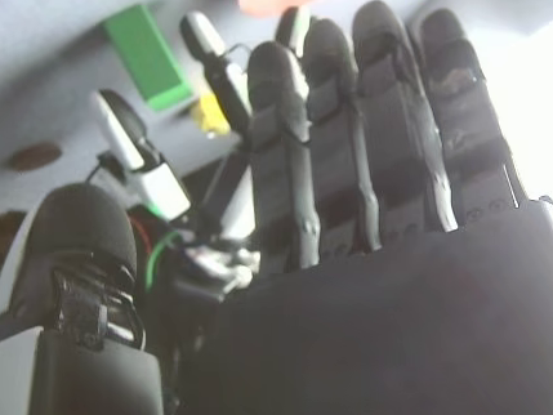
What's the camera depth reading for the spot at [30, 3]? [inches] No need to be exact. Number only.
10
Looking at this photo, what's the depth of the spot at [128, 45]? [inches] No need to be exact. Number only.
11
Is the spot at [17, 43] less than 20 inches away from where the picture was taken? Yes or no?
yes
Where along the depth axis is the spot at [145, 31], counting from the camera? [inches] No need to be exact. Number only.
12
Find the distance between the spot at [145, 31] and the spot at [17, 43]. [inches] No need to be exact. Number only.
3
